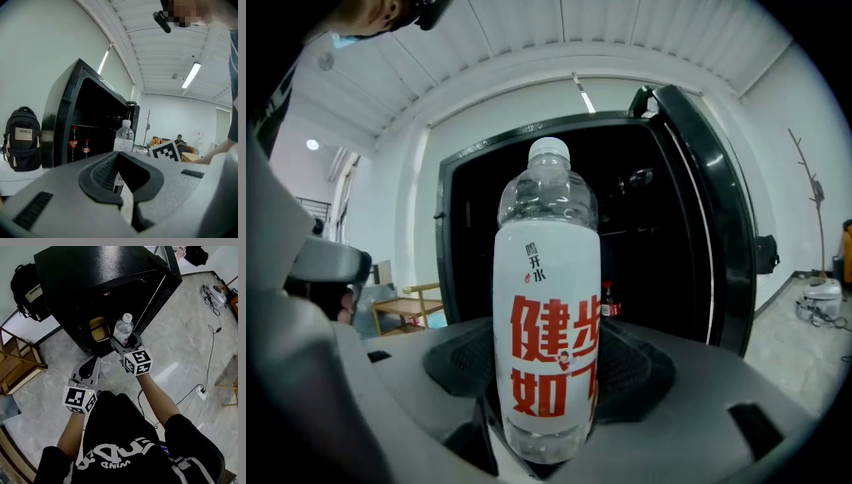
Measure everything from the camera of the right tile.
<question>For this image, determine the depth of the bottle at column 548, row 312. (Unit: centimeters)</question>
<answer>approx. 5.8cm</answer>
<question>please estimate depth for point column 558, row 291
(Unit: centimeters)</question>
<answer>approx. 6.0cm</answer>
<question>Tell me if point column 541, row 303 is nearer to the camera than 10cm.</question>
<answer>yes</answer>
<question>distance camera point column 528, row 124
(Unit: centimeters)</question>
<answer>approx. 17.6cm</answer>
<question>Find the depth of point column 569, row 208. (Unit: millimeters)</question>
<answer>approx. 69mm</answer>
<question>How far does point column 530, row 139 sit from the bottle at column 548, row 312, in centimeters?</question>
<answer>approx. 21.4cm</answer>
